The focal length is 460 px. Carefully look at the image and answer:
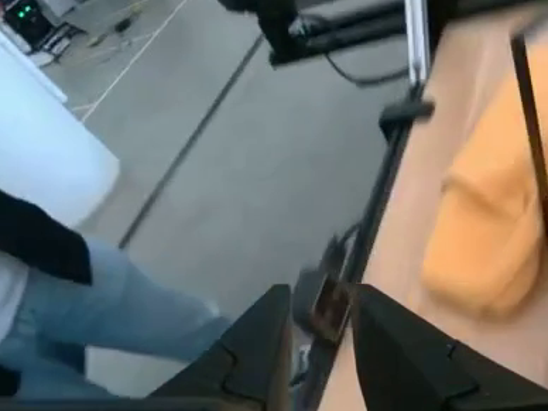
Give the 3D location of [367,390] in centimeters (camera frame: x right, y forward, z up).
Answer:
(2.0, 9.3, -3.8)

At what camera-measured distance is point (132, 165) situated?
9.830ft

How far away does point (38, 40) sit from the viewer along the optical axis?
4.363 meters

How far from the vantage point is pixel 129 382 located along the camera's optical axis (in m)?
1.631

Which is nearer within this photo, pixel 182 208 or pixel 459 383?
pixel 459 383

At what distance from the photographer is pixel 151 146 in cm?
303.3

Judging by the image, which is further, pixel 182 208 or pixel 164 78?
pixel 164 78

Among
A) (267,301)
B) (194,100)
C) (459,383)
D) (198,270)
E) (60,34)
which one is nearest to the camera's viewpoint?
(459,383)

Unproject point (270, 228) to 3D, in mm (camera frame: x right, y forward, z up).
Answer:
(-14, 1858, -93)

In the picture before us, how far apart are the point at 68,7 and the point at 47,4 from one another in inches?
8.83

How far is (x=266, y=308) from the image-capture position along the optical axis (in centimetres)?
8.9

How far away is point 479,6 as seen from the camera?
1.855 feet

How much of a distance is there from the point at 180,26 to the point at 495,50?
435.3 cm

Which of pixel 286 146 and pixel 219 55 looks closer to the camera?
pixel 286 146

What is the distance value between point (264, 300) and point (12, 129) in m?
2.593

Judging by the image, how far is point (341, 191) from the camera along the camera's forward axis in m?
1.780

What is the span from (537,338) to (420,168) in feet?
0.665

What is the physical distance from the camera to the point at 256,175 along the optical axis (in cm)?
214.8

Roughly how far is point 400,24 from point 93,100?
3.696 metres

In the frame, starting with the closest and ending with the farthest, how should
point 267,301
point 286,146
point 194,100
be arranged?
1. point 267,301
2. point 286,146
3. point 194,100

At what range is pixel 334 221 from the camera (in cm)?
168.9

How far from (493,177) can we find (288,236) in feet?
4.652

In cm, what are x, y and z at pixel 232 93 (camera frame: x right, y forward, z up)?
(-25.4, 285.1, 68.1)
